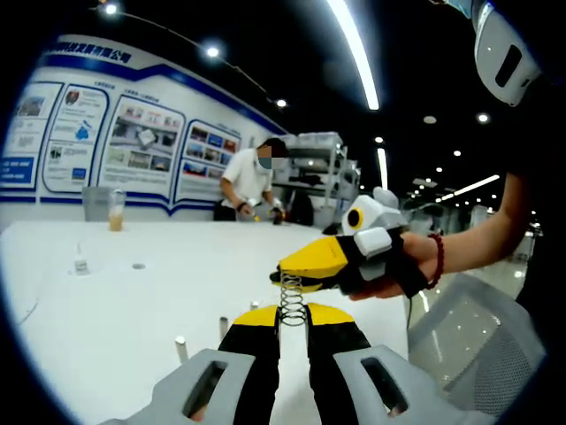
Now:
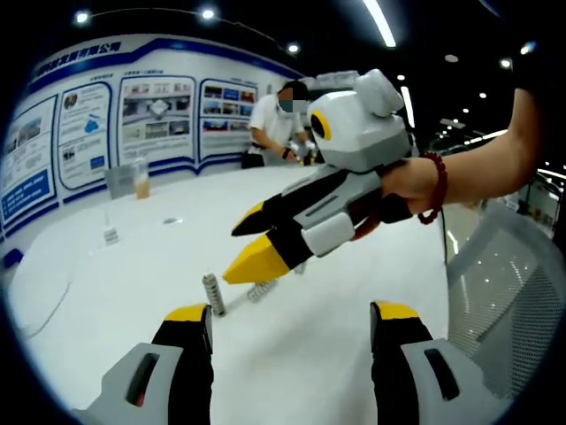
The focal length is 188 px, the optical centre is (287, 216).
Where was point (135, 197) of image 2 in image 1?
[108, 228]
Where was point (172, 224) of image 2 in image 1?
[140, 270]
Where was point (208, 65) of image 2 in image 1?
[200, 106]
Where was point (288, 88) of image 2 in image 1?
[268, 146]
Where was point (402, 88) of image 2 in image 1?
[379, 149]
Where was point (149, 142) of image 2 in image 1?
[131, 170]
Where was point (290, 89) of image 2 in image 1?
[269, 147]
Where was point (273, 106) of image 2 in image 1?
[251, 161]
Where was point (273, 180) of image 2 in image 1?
[245, 239]
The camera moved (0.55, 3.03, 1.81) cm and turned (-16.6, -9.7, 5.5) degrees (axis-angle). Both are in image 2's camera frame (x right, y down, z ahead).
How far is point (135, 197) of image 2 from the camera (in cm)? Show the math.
Same point in image 1: (108, 228)
Lens distortion: too large to triangulate
Depth ~ 65.3 cm
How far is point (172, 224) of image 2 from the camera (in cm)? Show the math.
Same point in image 1: (140, 270)
Lens distortion: too large to triangulate
Depth ~ 41.2 cm
